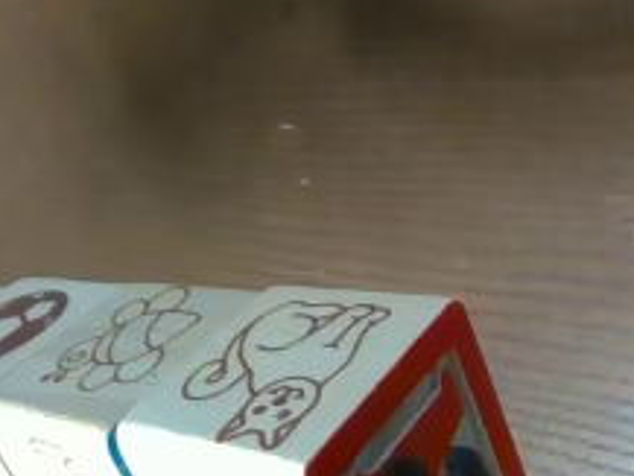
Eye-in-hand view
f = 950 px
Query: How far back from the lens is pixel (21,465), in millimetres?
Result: 132
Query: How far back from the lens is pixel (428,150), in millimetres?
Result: 243
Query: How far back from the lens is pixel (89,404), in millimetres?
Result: 119
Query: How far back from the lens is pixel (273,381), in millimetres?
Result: 108
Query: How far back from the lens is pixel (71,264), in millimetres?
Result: 360
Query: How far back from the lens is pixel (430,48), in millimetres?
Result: 241
